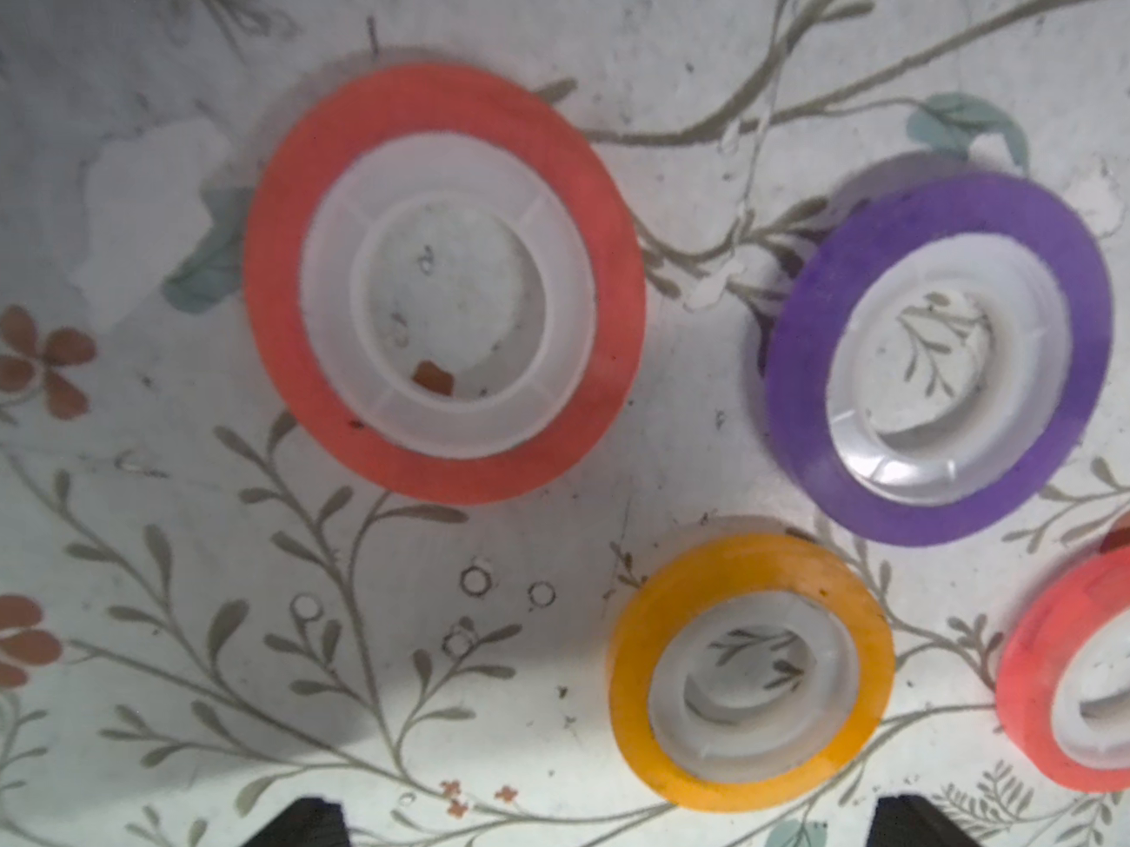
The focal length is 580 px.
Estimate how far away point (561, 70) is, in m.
0.079
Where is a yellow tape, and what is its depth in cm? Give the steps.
Position in the image: (737, 565)
Opposite edges: (623, 754), (868, 592)
Apparent size = √((868 - 623)² + (754 - 592)²) = 294 px
Real size ≈ 5.4 cm
Distance = focal length · real size / apparent size = 580 · 5.4 / 294 = 10.7 cm
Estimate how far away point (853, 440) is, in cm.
9.9
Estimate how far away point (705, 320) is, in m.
0.091
